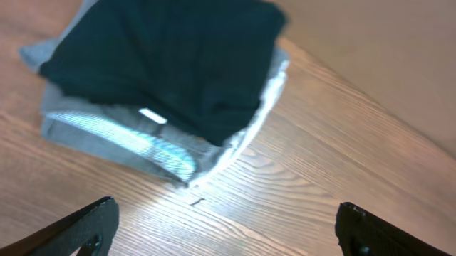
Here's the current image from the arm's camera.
1. Fingertips to the white tag: how far? I need it in cm.
around 17 centimeters
2. Identify whether the cloth at pixel (100, 129) is left or right of the gripper in the image.
left
3. What distance along the pointing axis separates the jaws from the cloth at pixel (100, 129)? I need it in cm.
around 18 centimeters
4. Gripper needs to go left or right to reach the black fabric at pixel (172, 56)?
left
5. How far forward along the gripper's axis does the black fabric at pixel (172, 56) sit relative to the gripper's fingertips? I need it in cm.
around 19 centimeters
6. How far vertically does the black fabric at pixel (172, 56) sit from the gripper's forward line, in the gripper's own frame? I need it in cm.
3 centimeters up
